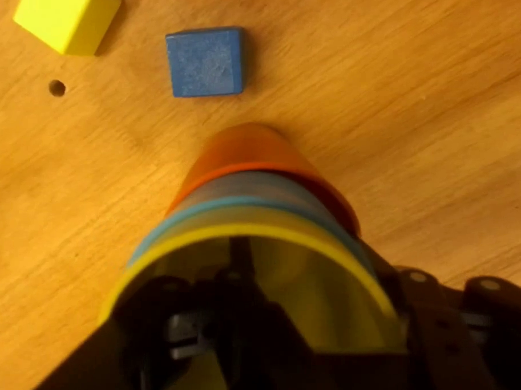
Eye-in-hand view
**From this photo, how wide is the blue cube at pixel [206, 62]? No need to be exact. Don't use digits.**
three centimetres

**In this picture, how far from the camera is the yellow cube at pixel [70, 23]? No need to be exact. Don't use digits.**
nineteen centimetres

